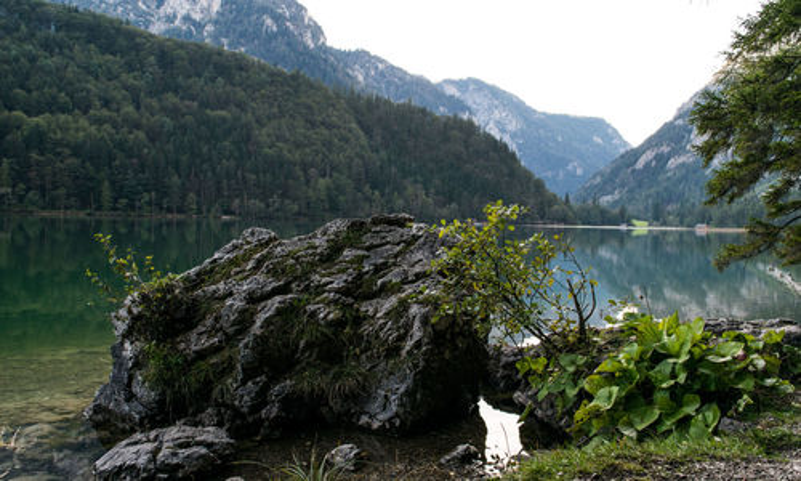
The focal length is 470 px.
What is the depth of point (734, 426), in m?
4.92
